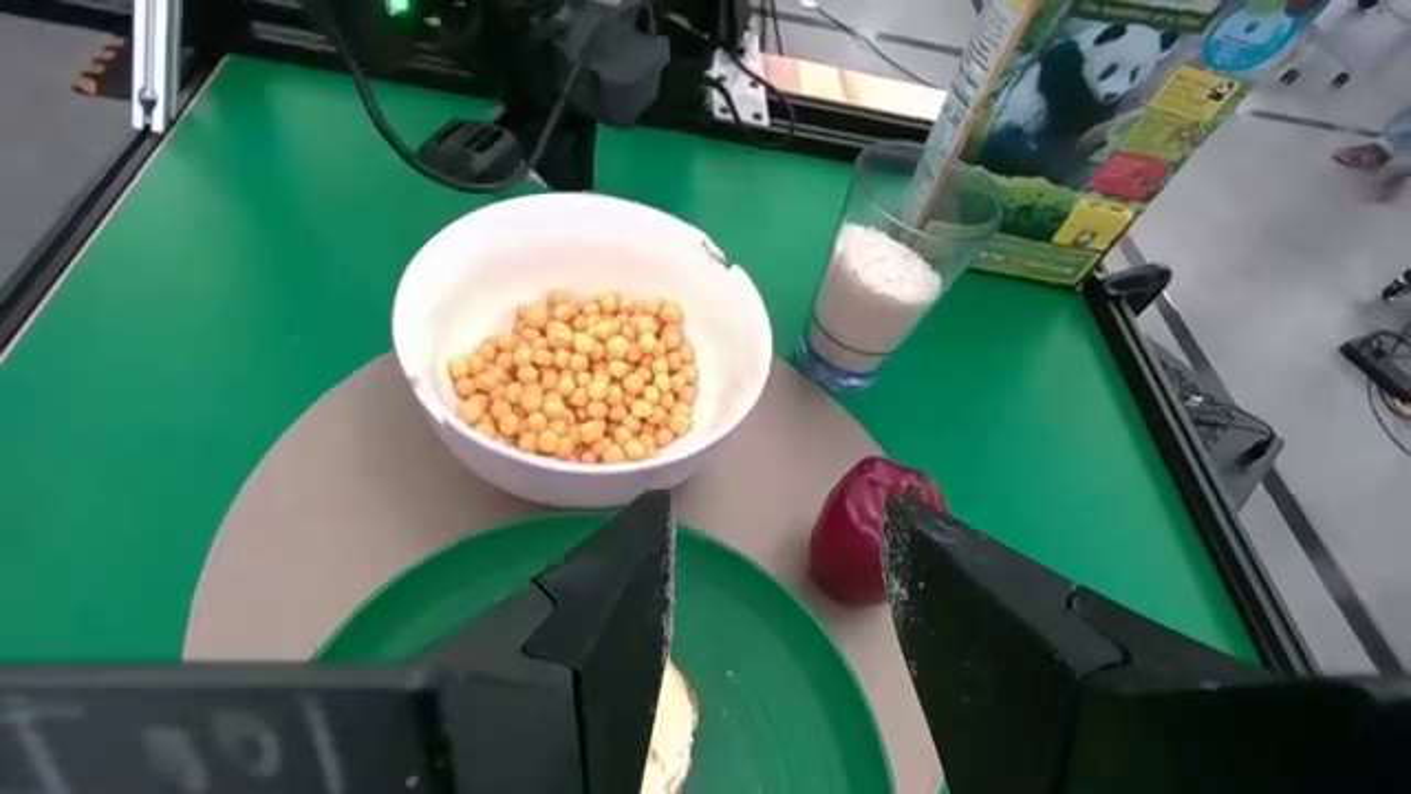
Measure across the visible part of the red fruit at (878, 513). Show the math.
Physical size ≈ 7.6 cm
Opposite edges: (827, 592), (908, 468)
Size in the image = √((908 − 827)² + (592 − 468)²) = 148 px
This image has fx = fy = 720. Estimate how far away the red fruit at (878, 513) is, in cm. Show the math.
Distance from the camera = focal length × physical size / size in the image = 720 × 7.6 / 148 = 37.0 cm
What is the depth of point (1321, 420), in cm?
209.8
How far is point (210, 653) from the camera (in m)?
0.311
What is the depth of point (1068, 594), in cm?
7.2
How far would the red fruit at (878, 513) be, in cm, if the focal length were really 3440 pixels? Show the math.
Distance from the camera = focal length × physical size / size in the image = 3440 × 7.6 / 148 = 176.6 cm
